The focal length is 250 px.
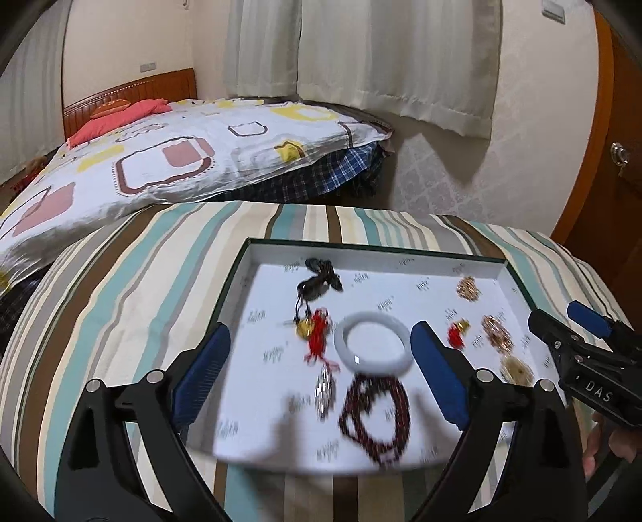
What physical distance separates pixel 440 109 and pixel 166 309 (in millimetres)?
860

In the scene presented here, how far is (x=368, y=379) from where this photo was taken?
0.579 feet

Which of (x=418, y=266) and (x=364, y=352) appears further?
(x=418, y=266)

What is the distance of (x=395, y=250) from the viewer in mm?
262

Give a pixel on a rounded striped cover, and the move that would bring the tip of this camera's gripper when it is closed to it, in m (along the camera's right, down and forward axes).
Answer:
(140,281), offset (-0.215, -0.008, 0.106)

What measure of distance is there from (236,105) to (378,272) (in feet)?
4.30

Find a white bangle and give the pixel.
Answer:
(375, 347)

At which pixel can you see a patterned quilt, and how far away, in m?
(168, 160), 0.483 m

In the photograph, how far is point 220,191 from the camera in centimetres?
52.1

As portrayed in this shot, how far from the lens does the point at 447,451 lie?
0.13 m

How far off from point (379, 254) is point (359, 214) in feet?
0.50

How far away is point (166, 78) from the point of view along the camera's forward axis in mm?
1541

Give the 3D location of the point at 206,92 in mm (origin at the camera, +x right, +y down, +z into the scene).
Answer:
(-1104, -1588, 1782)

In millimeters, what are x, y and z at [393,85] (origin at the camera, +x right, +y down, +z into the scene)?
(251, -609, 685)

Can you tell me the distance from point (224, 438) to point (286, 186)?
2.150 feet

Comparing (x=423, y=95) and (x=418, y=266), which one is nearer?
(x=418, y=266)

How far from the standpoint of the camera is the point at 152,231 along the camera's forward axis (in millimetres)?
319

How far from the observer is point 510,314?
235 mm

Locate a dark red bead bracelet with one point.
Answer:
[377,416]

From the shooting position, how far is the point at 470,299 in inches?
9.91

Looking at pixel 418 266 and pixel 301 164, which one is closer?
pixel 418 266

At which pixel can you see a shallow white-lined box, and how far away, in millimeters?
(405,261), 269 millimeters
